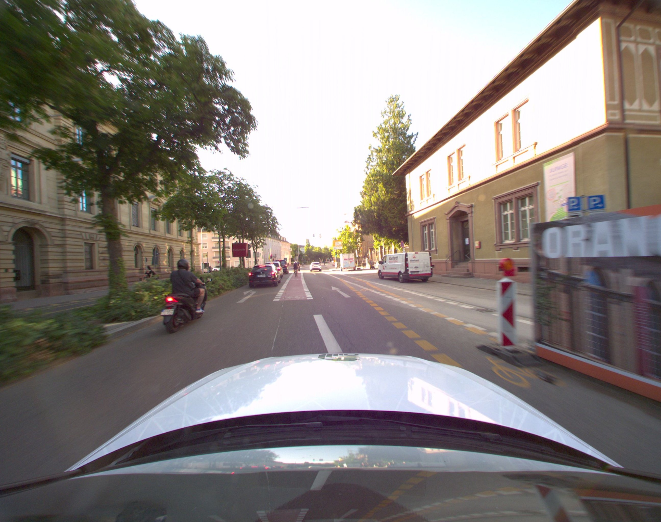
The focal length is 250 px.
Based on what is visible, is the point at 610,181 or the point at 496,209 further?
the point at 496,209

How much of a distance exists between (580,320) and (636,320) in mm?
545

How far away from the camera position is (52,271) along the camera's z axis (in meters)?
17.2

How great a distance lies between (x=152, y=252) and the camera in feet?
98.4

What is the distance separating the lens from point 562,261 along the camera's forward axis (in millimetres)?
3337

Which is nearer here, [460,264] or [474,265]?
[474,265]

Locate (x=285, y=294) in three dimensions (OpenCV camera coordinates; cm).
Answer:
(-241, 166, 1207)

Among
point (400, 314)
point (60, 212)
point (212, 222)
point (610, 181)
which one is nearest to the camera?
point (400, 314)

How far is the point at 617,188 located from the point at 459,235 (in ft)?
30.8

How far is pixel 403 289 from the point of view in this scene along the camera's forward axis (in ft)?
41.5

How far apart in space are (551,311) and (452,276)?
46.3 feet

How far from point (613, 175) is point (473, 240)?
719cm

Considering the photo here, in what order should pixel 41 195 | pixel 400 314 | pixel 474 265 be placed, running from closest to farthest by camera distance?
pixel 400 314, pixel 474 265, pixel 41 195

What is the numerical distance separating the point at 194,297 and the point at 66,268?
65.3 feet

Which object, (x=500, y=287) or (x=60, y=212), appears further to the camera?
(x=60, y=212)

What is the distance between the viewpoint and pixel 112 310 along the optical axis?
7089mm

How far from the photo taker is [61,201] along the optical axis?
1818 cm

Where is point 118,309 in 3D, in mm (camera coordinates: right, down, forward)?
(-6332, 1425, 7230)

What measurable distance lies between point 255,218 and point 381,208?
12.8 metres

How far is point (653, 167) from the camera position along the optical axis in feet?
30.2

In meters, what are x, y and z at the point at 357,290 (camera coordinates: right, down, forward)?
(1.13, 1.57, 12.61)

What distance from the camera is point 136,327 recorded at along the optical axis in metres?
6.12

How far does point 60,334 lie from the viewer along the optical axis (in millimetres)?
4257
